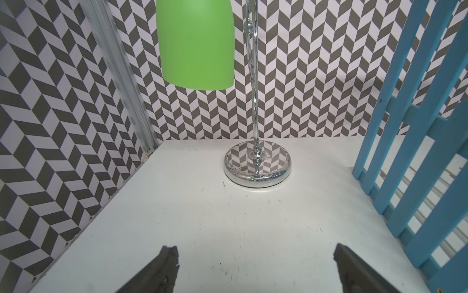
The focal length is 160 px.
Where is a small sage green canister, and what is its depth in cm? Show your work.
Pixel: (194, 23)
Endpoints: (159, 45), (234, 45)
Apparent size = 234 - 159 = 75 px
Real size ~ 7.4 cm
Distance = focal length * real size / apparent size = 160 * 7.4 / 75 = 15.8 cm
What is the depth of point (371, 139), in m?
0.271
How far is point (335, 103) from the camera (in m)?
0.426
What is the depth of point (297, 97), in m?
0.416
